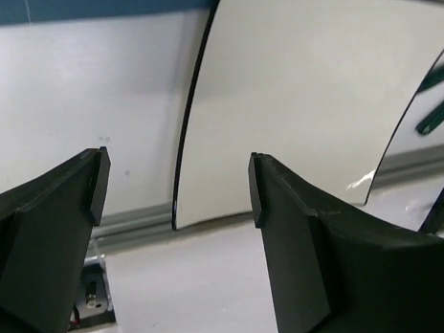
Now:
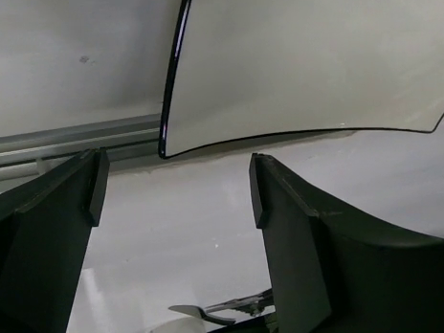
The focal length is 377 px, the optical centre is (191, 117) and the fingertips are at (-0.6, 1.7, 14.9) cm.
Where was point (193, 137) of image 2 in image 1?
[196, 213]
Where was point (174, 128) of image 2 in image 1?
[182, 205]
